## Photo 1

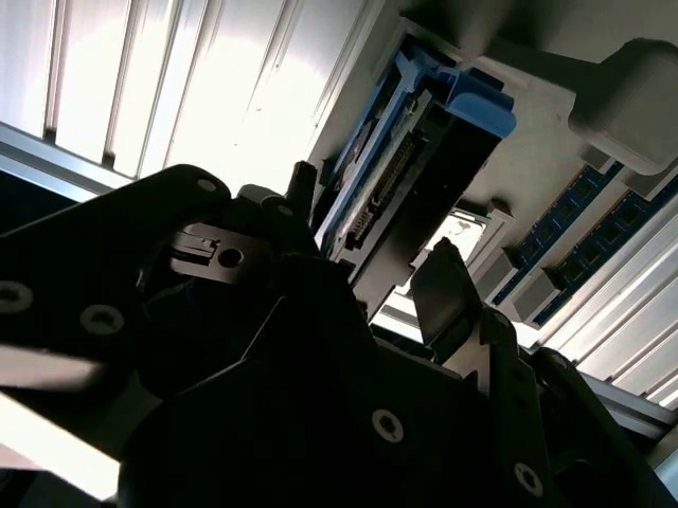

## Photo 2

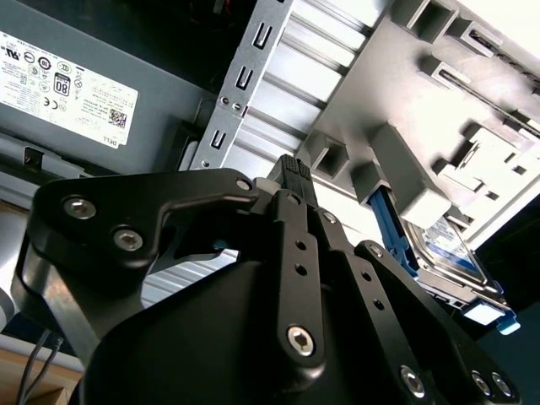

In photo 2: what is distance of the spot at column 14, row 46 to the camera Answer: 18.2 cm.
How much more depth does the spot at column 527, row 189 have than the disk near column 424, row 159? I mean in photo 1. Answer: 15.8 cm.
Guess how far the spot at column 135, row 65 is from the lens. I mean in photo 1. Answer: 25.2 cm.
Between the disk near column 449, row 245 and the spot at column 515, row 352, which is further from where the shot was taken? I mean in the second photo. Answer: The spot at column 515, row 352.
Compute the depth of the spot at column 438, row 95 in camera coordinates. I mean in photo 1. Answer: 11.0 cm.
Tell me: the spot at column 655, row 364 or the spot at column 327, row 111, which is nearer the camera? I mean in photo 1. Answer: The spot at column 327, row 111.
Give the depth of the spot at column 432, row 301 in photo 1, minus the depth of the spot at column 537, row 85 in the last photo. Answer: -18.2 cm.
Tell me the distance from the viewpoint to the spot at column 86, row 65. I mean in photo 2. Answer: 18.5 cm.
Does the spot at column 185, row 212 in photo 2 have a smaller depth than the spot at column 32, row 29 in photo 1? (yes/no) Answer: Yes.
